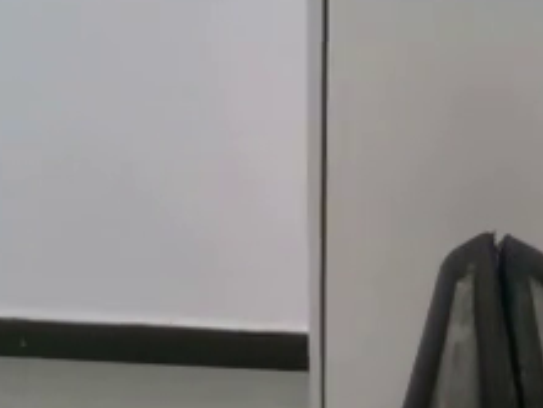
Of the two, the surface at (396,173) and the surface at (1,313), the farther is the surface at (1,313).
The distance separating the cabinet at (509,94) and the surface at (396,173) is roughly 0.09 m.
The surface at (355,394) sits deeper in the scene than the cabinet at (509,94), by 0.18 m.
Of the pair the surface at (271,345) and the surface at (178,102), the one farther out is the surface at (271,345).
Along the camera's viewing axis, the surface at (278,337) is 0.99 m out.
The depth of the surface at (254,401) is 0.98 m.
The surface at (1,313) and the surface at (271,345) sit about 0.32 m from each other.
